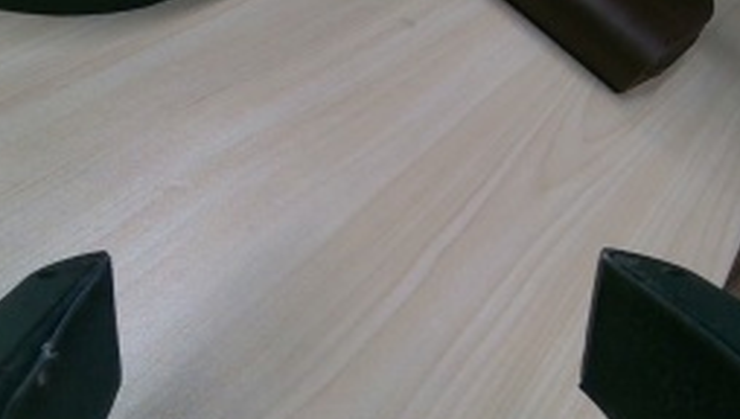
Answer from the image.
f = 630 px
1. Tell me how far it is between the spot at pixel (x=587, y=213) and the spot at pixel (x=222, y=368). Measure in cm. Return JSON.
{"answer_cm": 14}
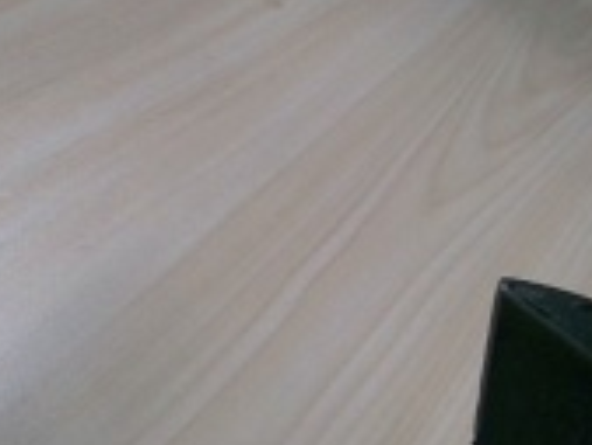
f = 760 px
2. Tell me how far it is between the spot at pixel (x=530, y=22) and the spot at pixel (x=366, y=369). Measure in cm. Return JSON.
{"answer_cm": 19}
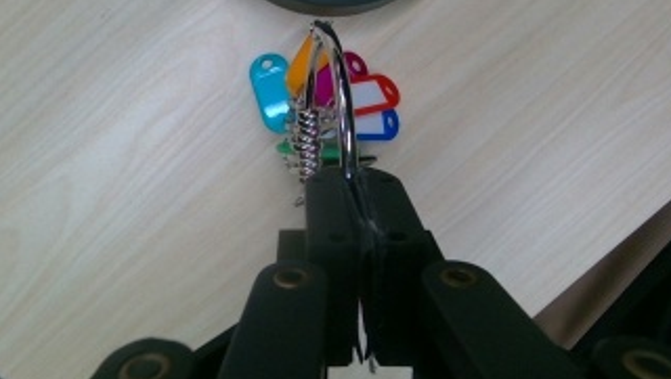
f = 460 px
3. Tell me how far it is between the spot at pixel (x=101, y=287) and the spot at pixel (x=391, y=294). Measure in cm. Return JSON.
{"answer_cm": 23}
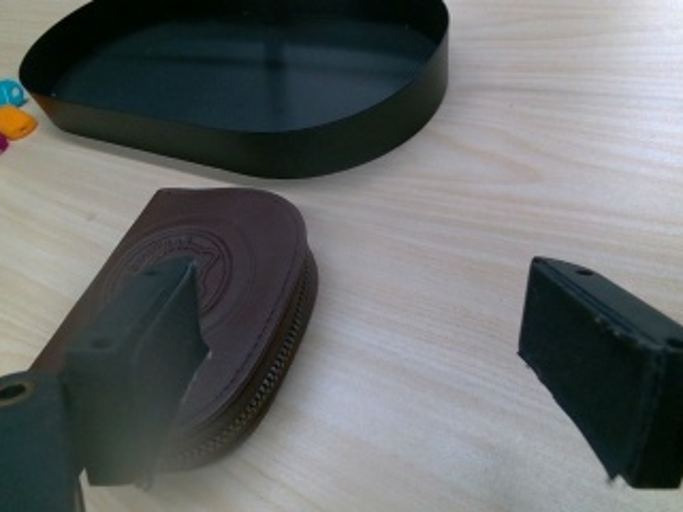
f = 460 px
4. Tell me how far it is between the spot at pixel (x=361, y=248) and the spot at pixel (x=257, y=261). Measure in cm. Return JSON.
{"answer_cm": 5}
